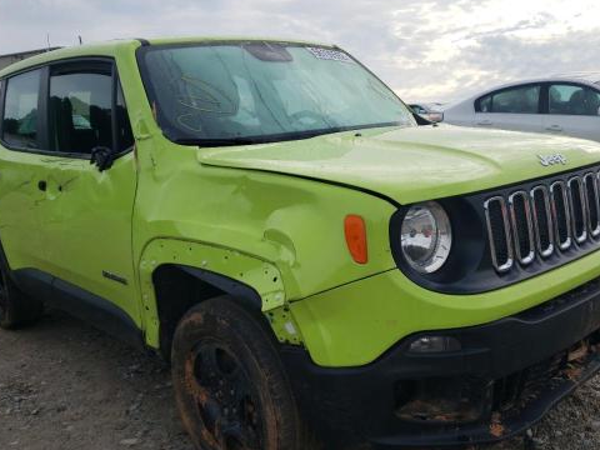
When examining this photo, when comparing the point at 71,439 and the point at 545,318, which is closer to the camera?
the point at 545,318

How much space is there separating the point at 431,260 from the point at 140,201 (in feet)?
4.36

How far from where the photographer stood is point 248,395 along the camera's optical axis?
2612 millimetres

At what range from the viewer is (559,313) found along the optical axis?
2.37m

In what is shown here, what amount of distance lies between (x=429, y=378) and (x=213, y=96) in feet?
5.47

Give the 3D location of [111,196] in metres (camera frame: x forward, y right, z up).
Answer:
(3.18, -0.85, 0.13)

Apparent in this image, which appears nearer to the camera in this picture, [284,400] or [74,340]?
[284,400]

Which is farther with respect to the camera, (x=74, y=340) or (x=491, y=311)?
(x=74, y=340)

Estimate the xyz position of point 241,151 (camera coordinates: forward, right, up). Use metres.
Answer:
(2.81, -0.23, 0.29)

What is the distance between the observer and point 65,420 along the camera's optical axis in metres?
3.54

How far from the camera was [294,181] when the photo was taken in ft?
7.75

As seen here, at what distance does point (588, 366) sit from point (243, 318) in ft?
4.45

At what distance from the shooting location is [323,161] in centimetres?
254

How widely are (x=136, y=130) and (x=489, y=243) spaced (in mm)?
1619

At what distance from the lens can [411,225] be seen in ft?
7.37

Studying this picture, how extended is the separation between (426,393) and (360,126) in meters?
1.54

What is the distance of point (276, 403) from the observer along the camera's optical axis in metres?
2.42

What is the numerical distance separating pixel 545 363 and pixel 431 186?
2.57 ft

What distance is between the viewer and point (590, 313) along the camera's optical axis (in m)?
2.53

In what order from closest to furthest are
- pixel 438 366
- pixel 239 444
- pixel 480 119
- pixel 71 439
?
pixel 438 366
pixel 239 444
pixel 71 439
pixel 480 119

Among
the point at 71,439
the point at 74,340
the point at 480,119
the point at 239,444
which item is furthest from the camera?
the point at 480,119

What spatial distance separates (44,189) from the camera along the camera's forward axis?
380cm

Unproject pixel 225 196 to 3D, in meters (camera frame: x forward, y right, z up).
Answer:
(2.59, -0.28, 0.10)
